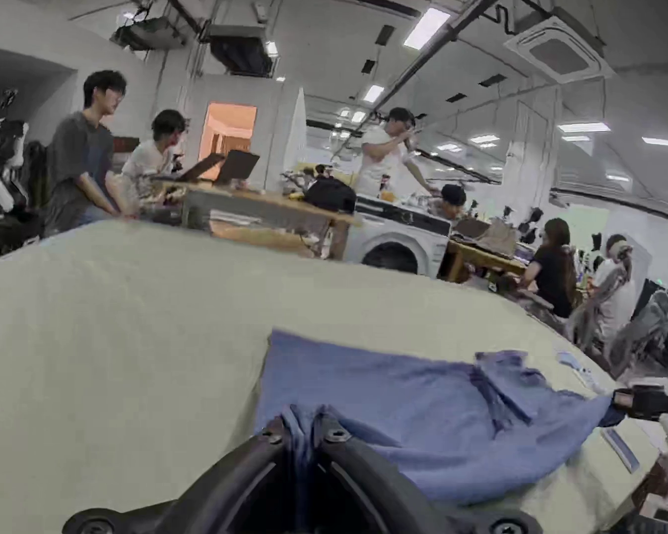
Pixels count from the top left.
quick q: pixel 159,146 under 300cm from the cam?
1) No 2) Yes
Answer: 2
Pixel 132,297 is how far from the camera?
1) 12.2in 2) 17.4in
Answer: 2
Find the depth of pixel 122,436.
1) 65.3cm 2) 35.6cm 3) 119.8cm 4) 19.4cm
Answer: 4
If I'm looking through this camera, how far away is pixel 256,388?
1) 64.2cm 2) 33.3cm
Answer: 2
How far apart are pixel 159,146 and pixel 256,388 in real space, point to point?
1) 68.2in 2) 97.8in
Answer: 1
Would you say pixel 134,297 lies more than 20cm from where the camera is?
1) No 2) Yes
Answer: 2
